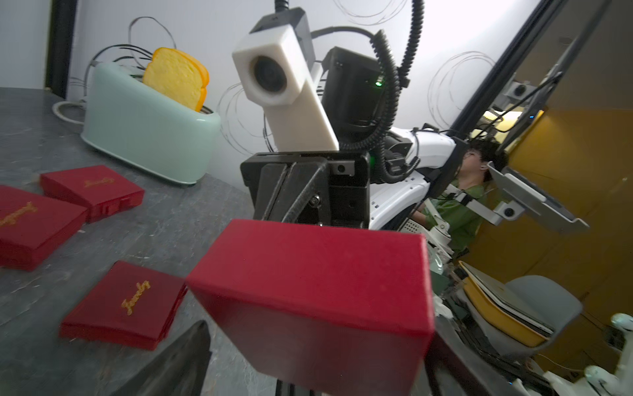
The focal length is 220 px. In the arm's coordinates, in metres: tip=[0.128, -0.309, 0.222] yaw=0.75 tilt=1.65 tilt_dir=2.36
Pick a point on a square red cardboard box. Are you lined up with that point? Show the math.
Square red cardboard box: pixel (126, 312)
Where the gripper would land if lowered vertically: (314, 325)
Offset right in the picture ≈ -0.126 m
Offset up in the picture ≈ 0.114 m
Picture right, in the arm's axes = (cos(yaw), sin(yaw)) = (cos(0.75), sin(0.75)) = (0.732, 0.682)
Picture up, in the arm's axes = (-sin(yaw), cos(yaw)) = (-0.682, 0.732)
Move = offset right · picture right + offset up · picture up = -0.126 · (0.732, 0.682) + 0.114 · (-0.682, 0.732) = (-0.170, -0.002) m
Goal = tip + move = (0.128, -0.309) + (-0.170, -0.002) = (-0.042, -0.311) m
Length of the move = √((-0.170)² + (-0.002)²) = 0.170 m
Lined up (within 0.02 m)? 0.170 ≥ 0.02, so no
